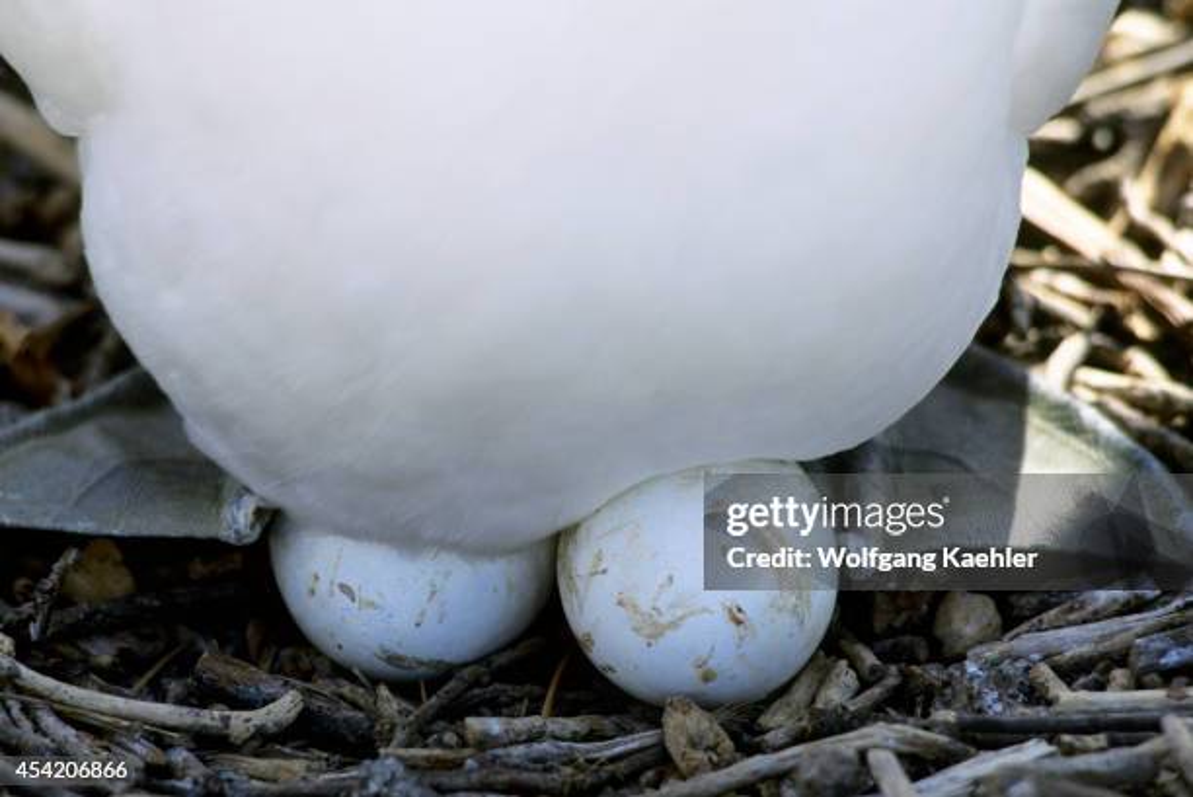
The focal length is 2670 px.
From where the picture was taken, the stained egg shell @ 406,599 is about 488 mm away.
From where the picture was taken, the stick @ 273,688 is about 494 mm away.
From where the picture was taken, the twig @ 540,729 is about 477 mm away.
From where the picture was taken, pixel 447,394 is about 441 mm away.
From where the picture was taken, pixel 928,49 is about 435 mm away.
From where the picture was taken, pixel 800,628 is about 477 mm away.
